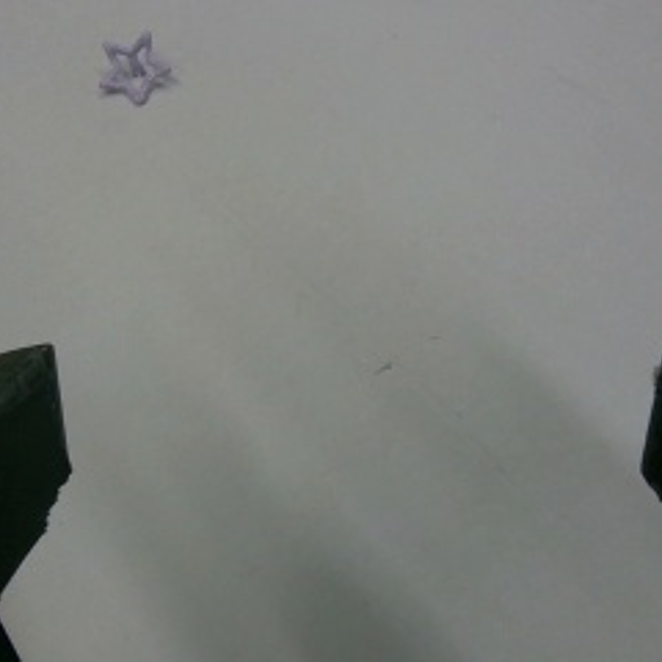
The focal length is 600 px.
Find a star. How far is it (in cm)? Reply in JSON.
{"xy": [136, 67], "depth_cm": 25.1}
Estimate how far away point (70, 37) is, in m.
0.262
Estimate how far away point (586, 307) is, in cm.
18.9
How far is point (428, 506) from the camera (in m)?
0.161
